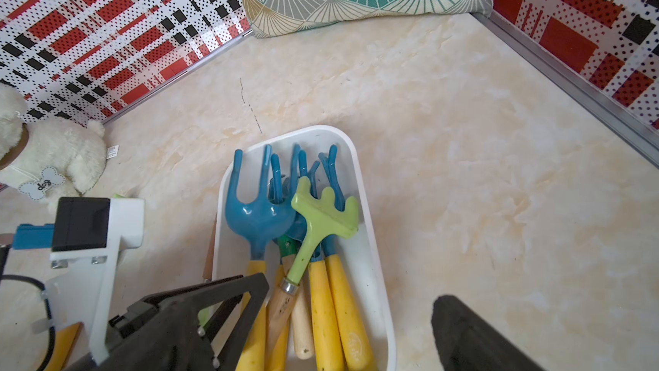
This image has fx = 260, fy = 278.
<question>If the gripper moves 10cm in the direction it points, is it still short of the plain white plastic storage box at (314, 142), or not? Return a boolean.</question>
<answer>true</answer>
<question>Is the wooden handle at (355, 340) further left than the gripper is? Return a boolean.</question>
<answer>false</answer>
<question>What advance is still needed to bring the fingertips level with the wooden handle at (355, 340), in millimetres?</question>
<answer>roughly 80mm</answer>
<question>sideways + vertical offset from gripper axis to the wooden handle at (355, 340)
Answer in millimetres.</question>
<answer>right 38mm and down 139mm</answer>
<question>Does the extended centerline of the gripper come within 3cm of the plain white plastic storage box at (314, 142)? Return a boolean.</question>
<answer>true</answer>
